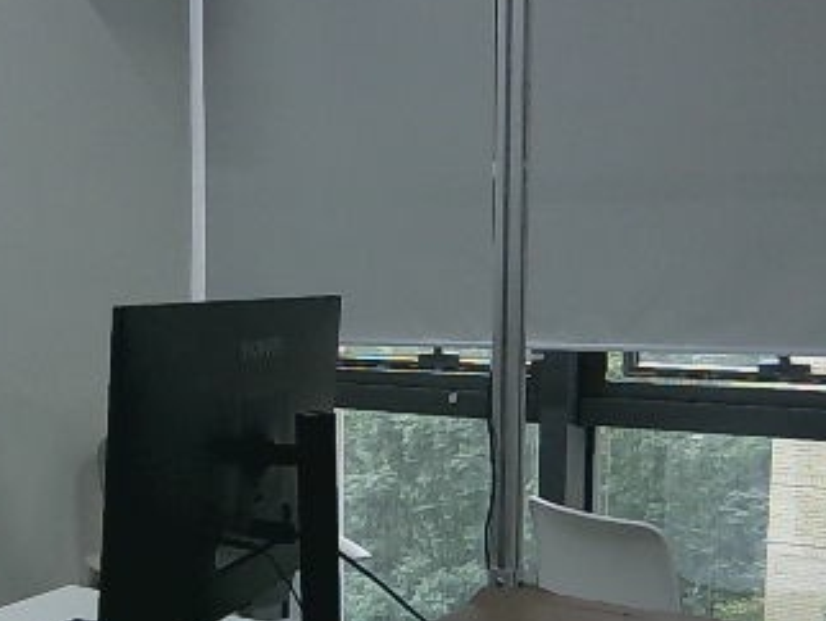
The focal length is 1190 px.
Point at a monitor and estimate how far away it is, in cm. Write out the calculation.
Position in the image: (219, 386)
Opposite edges: (219, 301), (219, 617)
Size in the image = 617 - 301 = 316 px
Physical size ~ 31.6 cm
Distance = focal length * physical size / size in the image = 1190 * 31.6 / 316 = 119.0 cm
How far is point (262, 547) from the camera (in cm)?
127.6
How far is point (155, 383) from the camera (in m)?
1.03
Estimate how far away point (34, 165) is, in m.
2.49
